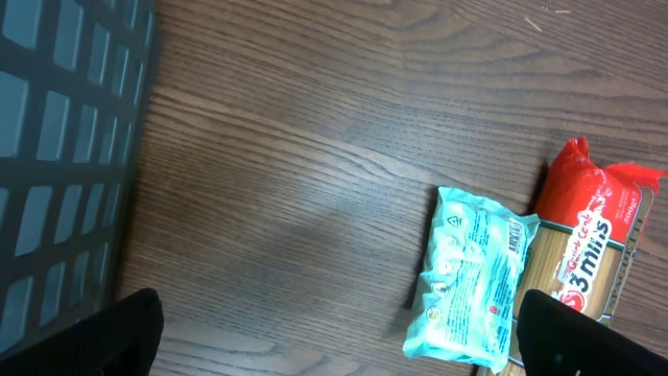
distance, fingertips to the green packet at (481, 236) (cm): 19.0
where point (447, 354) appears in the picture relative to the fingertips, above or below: below
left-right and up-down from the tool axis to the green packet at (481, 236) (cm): right by 10.9 and down by 6.9
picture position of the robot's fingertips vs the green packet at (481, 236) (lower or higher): lower
